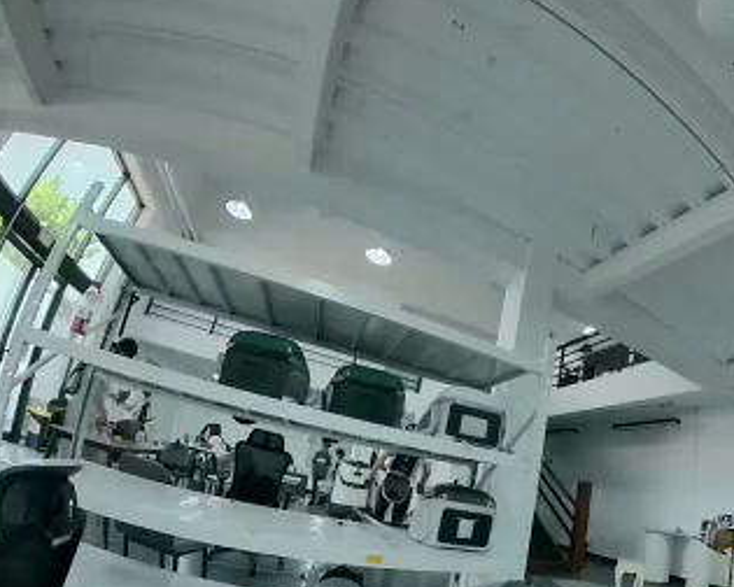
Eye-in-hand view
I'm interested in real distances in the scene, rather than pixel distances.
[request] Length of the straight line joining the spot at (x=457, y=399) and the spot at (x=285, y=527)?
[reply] About 2.7 ft
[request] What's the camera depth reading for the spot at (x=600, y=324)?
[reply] About 7.3 ft
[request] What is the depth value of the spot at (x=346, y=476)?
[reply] About 19.8 ft
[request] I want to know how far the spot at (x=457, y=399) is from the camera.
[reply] About 4.3 ft
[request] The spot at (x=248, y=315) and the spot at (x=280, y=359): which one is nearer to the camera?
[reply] The spot at (x=280, y=359)
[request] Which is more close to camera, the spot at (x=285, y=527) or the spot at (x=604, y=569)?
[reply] The spot at (x=285, y=527)
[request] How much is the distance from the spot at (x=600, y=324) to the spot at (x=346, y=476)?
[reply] About 17.6 ft
